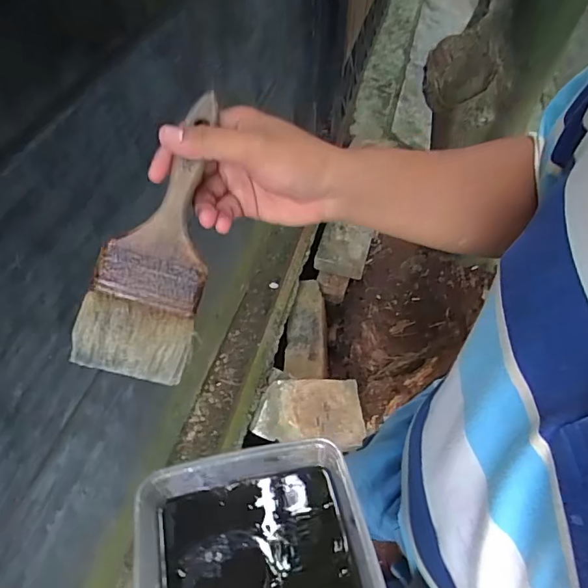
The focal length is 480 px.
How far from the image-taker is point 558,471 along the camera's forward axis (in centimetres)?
24.5

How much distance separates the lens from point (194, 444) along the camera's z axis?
1.36 m

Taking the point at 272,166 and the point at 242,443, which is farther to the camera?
the point at 242,443

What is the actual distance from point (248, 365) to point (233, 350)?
0.08m

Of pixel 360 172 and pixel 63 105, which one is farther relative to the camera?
pixel 63 105

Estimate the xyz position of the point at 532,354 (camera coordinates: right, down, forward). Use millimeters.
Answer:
(132, 33, 265)

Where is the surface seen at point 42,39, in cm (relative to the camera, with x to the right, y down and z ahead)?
(-31.4, -31.8, 59.7)

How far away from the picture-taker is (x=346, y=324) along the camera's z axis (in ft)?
6.41

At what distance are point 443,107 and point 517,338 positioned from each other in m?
1.12

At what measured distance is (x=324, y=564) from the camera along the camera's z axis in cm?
79.5

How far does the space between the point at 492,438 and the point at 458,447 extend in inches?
1.76

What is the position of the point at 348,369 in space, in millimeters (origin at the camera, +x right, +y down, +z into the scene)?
(198, 277, 1748)

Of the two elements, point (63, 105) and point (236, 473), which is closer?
point (236, 473)

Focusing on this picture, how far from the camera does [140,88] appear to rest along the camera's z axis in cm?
80.9

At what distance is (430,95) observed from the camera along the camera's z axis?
121.4 centimetres

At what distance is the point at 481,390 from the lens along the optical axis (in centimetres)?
31.0

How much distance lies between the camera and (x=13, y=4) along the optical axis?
0.56 meters

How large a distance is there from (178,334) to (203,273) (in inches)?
1.84

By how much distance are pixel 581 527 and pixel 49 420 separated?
2.510ft

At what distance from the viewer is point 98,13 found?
66.2cm

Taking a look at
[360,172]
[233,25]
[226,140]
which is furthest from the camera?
[233,25]

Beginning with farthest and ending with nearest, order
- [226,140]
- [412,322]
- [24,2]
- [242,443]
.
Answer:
[412,322]
[242,443]
[24,2]
[226,140]

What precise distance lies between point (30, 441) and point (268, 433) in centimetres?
79.3
